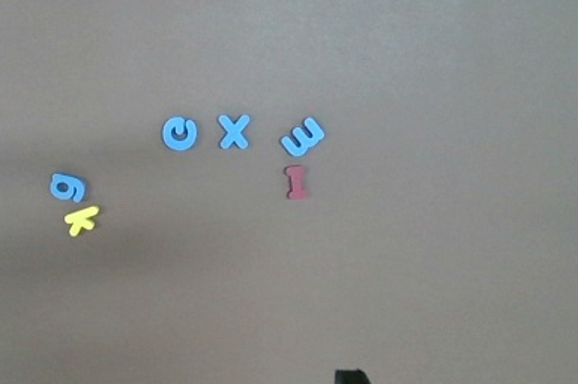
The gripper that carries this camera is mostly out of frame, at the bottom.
Q: how much further does the gripper need to advance to be level with the blue letter located at (x=180, y=132)
(Unit: inches) Return JSON.
A: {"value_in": 15.5}
